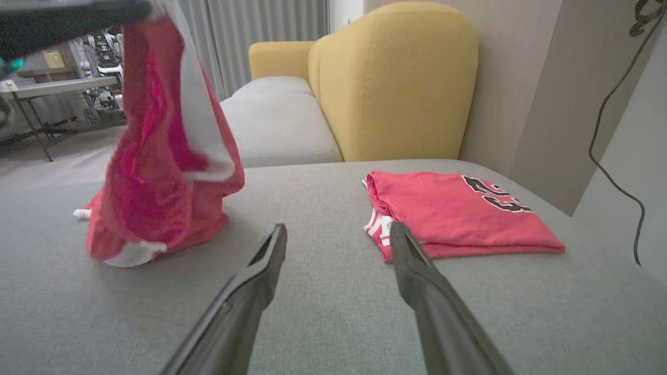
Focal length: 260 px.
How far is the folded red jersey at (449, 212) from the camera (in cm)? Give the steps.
Physical size ≈ 21.5 cm
Opposite edges: (370, 217), (529, 208)
Size in pixels = sqrt((529 - 370)^2 + (217 - 208)^2) = 159 px
Distance from the camera = focal length * physical size / size in pixels = 260 * 21.5 / 159 = 35.2 cm
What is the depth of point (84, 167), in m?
1.600
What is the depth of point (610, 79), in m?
0.500
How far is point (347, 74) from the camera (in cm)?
70.5
